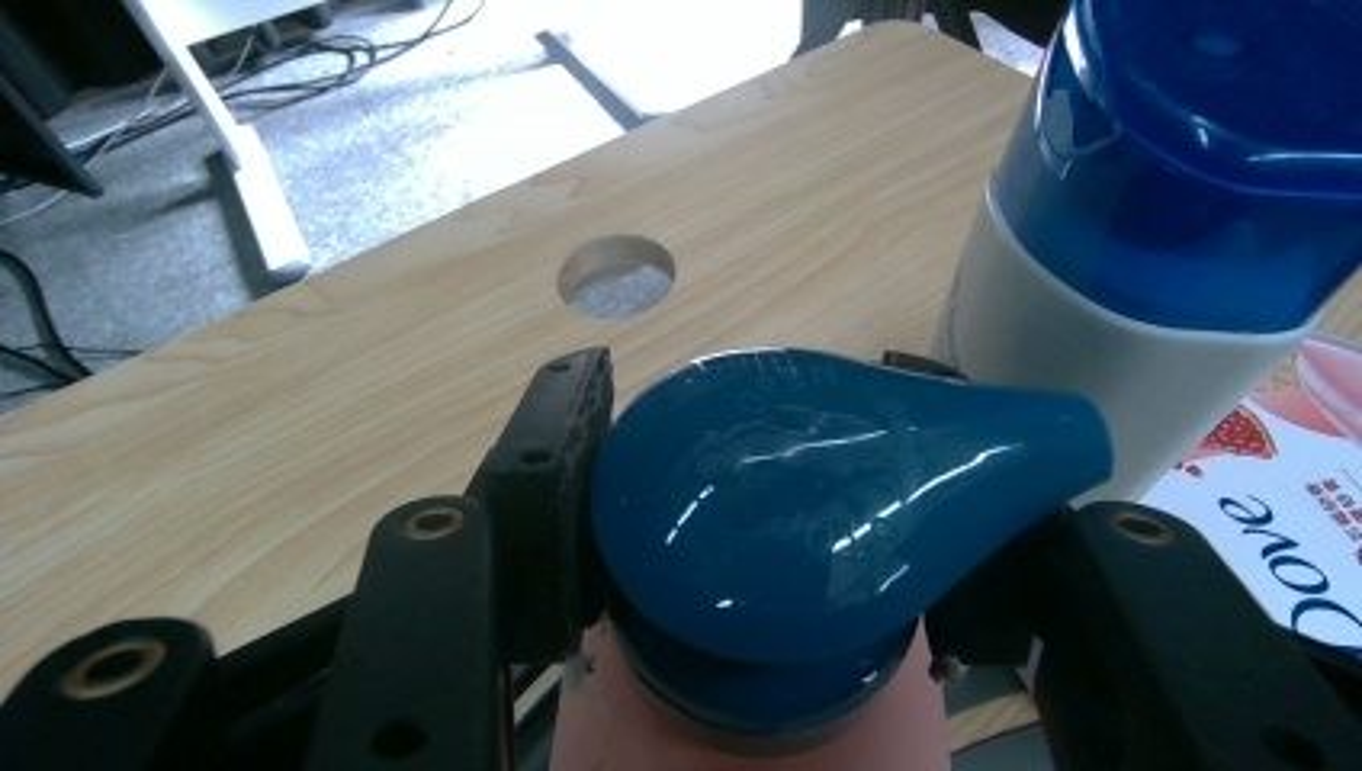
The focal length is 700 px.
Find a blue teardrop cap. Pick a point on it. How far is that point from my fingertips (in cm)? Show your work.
Where the fingertips would meet: at (740, 432), depth ≈ 11.4 cm
Blue teardrop cap: at (814, 480), depth ≈ 7.2 cm
Forward = object depth - fingertip depth = 7.2 - 11.4 = -4.2 cm
Right of the fingertips ≈ 0.4 cm
Down from the fingertips ≈ 0.2 cm
Distance = sqrt(forward^2 + right^2 + down^2) = sqrt((-4.2)^2 + 0.4^2 + 0.2^2) = 4.2 cm
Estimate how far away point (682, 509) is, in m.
0.072
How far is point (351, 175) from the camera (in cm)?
135.5
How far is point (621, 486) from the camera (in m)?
0.076
